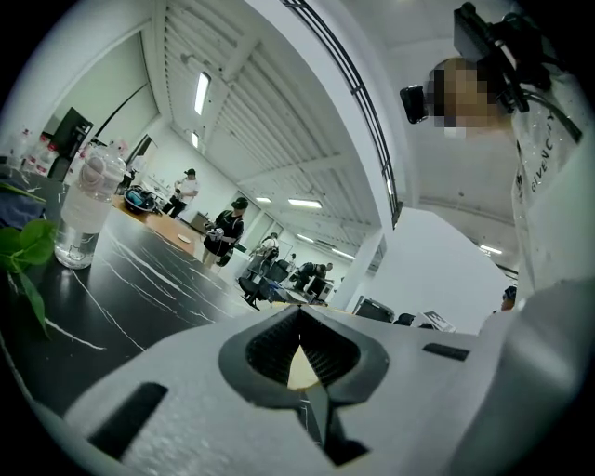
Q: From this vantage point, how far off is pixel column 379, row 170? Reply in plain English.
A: From the viewpoint of this photo, pixel column 379, row 170 is 73.2 in away.
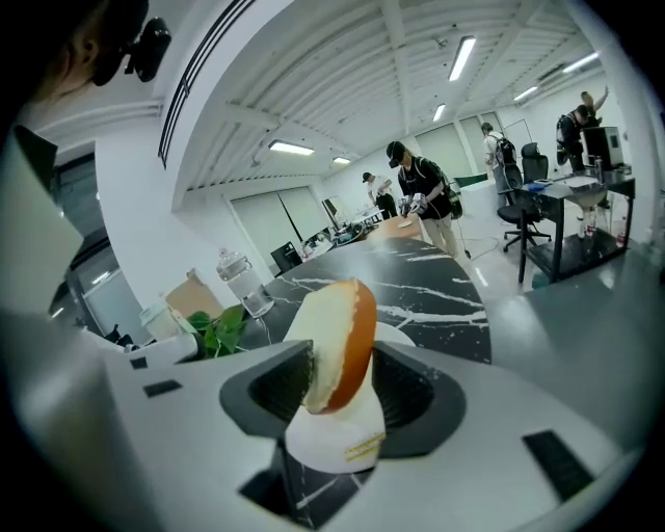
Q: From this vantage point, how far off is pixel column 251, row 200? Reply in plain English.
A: From the viewpoint of this photo, pixel column 251, row 200 is 140.9 in away.
